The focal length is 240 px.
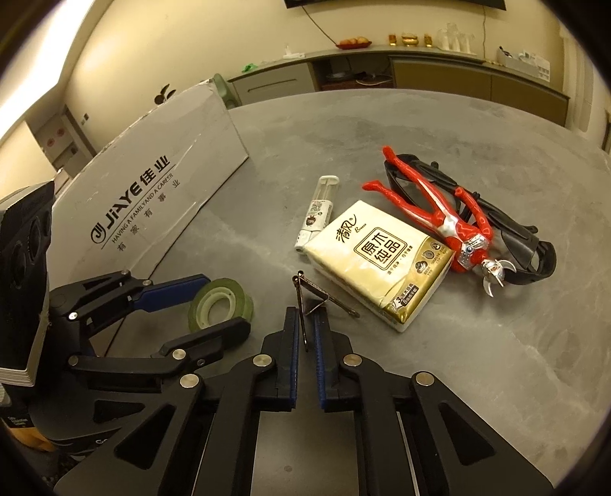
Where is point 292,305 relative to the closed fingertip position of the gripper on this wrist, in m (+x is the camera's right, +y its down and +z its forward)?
(-0.008, -0.003, 0.017)

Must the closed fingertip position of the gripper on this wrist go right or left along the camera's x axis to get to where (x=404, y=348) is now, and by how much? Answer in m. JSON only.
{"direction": "right", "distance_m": 0.054}

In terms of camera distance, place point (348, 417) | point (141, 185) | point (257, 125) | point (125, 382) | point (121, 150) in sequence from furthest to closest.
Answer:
point (257, 125)
point (141, 185)
point (121, 150)
point (348, 417)
point (125, 382)

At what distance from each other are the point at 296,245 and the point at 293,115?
0.290 m

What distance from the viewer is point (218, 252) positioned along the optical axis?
0.195 metres

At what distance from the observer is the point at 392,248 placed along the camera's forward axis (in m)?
0.120

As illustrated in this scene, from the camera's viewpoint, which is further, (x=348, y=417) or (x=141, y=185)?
(x=141, y=185)

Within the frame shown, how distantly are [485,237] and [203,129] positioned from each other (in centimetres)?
26.7

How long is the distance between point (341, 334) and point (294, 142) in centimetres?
25.4

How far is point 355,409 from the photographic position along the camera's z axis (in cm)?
6.6

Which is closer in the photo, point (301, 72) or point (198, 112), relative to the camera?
point (198, 112)

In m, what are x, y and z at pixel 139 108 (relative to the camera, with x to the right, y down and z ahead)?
(-2.080, -1.849, 2.042)

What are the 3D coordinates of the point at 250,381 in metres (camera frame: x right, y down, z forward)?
(-0.017, 0.042, 0.066)

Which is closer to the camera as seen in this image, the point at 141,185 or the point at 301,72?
the point at 141,185

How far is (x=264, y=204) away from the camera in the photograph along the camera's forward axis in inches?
8.52

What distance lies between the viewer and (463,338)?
10.2cm

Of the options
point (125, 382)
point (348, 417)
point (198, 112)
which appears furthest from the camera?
point (198, 112)

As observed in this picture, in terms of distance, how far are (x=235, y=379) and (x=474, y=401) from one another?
0.118m

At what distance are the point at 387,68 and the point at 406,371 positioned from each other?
172.6 cm

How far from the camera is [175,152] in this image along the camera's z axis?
19.5cm

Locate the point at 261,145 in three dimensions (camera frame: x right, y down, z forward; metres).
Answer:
(-0.057, -0.151, 0.303)

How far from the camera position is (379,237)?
0.127m

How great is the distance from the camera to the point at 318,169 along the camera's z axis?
8.93 inches

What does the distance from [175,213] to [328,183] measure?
15.6 centimetres

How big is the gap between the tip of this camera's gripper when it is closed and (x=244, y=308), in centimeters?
3.9

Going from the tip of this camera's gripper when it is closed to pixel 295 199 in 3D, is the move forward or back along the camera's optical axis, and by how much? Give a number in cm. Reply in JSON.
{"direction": "forward", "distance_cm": 7.8}

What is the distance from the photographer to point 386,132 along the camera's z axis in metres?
0.243
